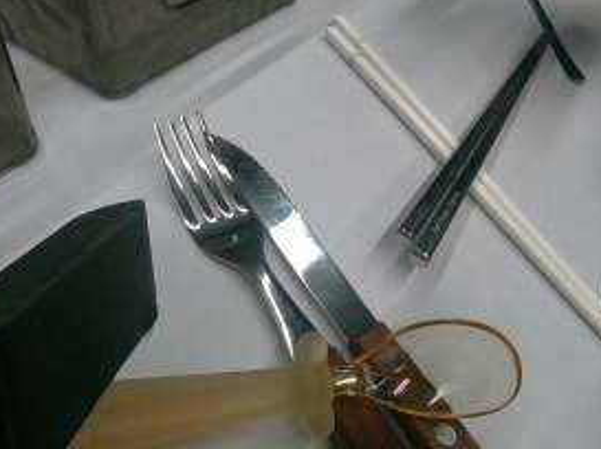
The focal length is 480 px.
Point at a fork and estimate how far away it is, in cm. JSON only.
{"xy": [225, 227], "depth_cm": 17.2}
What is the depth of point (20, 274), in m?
0.06
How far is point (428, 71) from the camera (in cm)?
27.8
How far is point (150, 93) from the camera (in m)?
0.22
